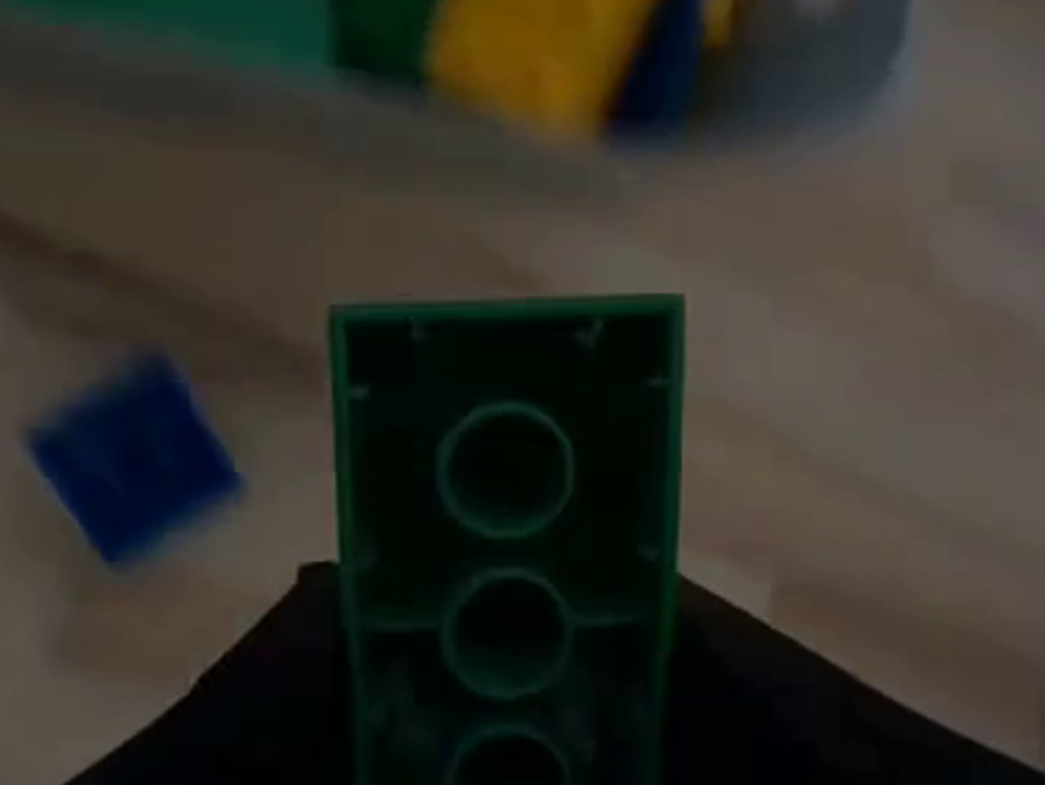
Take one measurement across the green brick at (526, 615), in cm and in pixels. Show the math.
Physical span ≈ 3.1 cm
Edges: (345, 615), (671, 615)
Span in pixels = 671 - 345 = 326 px
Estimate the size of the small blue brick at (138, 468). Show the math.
Physical span ≈ 3.2 cm
Edges: (89, 391), (177, 527)
Span in pixels = √((177 - 89)² + (527 - 391)²) = 162 px
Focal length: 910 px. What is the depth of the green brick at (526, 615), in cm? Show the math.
Depth = focal length · physical span / span in pixels = 910 · 3.1 / 326 = 8.7 cm
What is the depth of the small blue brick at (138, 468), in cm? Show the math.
Depth = focal length · physical span / span in pixels = 910 · 3.2 / 162 = 18.0 cm
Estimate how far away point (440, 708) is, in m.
0.085
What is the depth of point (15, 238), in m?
0.192
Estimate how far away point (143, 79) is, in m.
0.192
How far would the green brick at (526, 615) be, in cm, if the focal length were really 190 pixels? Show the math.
Depth = focal length · physical span / span in pixels = 190 · 3.1 / 326 = 1.8 cm
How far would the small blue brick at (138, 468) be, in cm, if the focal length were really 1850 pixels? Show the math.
Depth = focal length · physical span / span in pixels = 1850 · 3.2 / 162 = 36.5 cm
